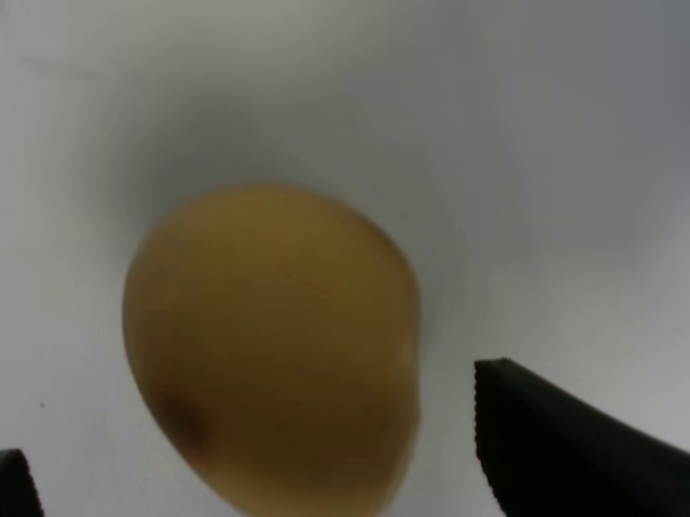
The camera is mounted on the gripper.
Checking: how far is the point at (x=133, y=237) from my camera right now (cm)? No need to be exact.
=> Close to 18 cm.
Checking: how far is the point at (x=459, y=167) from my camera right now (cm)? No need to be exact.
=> Close to 17 cm.
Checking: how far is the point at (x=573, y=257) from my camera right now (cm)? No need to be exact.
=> Close to 17 cm.
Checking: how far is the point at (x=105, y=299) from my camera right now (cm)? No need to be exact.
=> Close to 18 cm.
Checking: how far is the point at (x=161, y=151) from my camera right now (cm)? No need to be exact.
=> Close to 18 cm.
